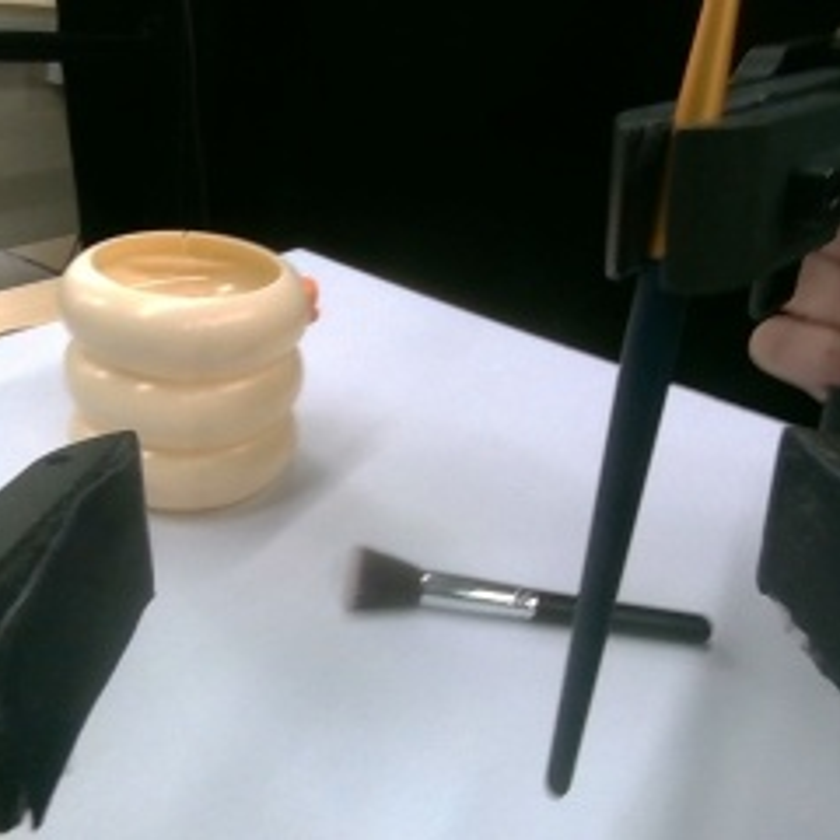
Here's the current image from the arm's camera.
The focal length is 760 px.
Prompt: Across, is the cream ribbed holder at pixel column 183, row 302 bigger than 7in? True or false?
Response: False.

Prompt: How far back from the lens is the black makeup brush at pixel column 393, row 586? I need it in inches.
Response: 11.6in.

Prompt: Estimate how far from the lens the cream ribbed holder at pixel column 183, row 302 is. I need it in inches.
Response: 11.2in.

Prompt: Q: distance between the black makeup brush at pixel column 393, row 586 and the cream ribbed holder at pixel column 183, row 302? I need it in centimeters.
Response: 13.5cm.

